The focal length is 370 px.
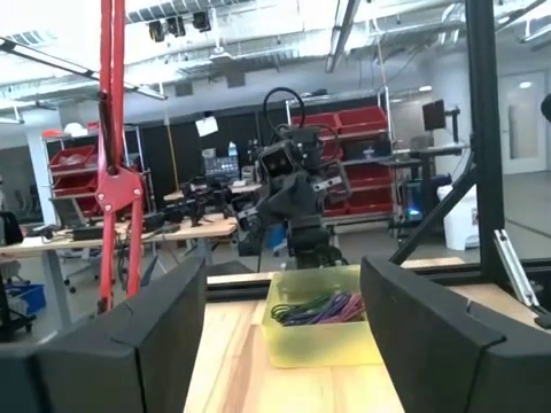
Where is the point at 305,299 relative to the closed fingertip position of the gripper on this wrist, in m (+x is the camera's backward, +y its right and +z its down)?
(-0.662, 0.058, 0.173)

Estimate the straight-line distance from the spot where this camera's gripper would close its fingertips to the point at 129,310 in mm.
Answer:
52

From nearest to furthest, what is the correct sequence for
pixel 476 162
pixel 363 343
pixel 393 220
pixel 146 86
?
pixel 363 343
pixel 476 162
pixel 393 220
pixel 146 86

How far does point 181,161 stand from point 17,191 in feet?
7.506

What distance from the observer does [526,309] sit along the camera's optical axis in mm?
646

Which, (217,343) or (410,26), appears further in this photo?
(410,26)

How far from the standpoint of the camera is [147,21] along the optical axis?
455.7cm

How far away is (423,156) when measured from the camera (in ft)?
14.114

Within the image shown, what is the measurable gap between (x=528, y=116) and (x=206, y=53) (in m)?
4.262

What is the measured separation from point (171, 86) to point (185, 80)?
0.747 feet

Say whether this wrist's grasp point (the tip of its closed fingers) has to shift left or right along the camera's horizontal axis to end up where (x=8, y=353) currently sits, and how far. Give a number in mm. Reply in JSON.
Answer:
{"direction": "left", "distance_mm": 29}

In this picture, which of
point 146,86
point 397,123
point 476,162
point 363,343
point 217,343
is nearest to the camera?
point 363,343

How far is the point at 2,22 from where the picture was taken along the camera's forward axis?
3.954m

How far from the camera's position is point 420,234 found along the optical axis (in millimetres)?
765

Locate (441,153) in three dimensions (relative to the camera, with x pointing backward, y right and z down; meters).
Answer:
(-4.265, 1.848, -0.596)

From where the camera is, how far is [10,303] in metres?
2.869

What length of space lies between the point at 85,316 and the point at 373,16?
4829 mm

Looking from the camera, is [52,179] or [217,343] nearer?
[217,343]

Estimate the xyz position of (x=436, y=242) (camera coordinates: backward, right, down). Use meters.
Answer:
(-3.959, 1.673, 0.378)

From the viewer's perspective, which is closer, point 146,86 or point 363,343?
point 363,343

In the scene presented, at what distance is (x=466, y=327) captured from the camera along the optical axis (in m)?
0.066

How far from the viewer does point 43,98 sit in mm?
5195

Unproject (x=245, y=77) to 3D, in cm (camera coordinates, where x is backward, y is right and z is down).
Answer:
(-542.6, -45.1, -188.5)

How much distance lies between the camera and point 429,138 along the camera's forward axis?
4.519 metres

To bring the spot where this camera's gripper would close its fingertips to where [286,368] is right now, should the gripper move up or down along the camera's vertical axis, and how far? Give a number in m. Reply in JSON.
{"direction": "down", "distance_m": 0.215}

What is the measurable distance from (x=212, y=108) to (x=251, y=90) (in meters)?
0.637

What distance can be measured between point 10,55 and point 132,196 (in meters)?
5.598
